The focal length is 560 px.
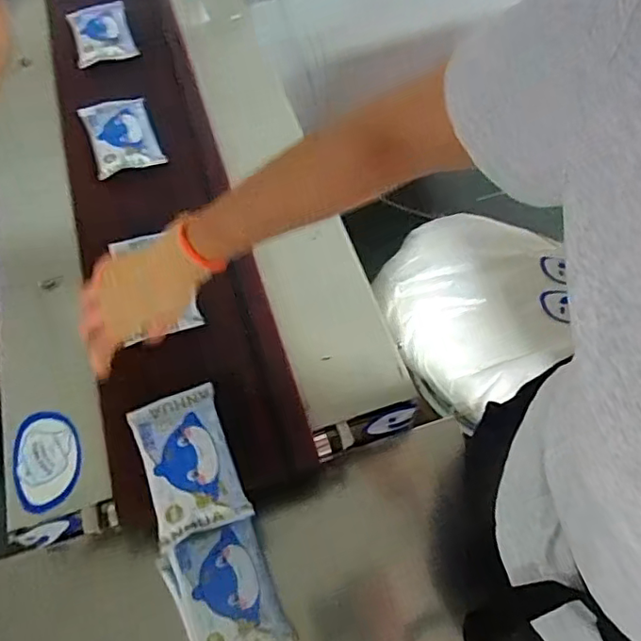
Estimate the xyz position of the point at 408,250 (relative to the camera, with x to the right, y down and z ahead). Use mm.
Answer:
(158, -125, 998)

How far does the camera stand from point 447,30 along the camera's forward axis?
1.479m

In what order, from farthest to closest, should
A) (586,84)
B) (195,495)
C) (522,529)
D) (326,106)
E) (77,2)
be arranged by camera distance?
(326,106) → (77,2) → (195,495) → (522,529) → (586,84)

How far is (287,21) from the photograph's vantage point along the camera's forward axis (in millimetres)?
1267

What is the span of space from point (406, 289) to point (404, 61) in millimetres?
847

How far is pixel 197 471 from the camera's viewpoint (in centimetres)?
54.6

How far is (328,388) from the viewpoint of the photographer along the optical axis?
0.609 m

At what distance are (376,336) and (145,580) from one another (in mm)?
386

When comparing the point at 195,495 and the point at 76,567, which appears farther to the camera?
the point at 76,567

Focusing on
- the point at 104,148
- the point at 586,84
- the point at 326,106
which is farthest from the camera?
the point at 326,106

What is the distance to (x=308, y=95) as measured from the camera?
1.449 m

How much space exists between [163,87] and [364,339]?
879mm

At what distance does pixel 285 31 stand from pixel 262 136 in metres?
0.267

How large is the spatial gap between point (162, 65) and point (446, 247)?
0.716 meters

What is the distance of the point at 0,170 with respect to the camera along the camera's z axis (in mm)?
841

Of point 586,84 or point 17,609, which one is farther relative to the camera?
point 17,609

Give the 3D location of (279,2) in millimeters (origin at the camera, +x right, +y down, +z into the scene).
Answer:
(-88, -692, 1227)

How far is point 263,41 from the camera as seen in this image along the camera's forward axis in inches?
50.46

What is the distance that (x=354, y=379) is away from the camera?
61.7 centimetres

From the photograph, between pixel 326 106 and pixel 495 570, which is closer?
pixel 495 570

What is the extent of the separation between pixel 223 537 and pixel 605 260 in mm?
459

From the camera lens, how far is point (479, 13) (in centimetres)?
146.9

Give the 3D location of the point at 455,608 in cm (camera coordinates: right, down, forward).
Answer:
(15.3, 32.5, 63.2)
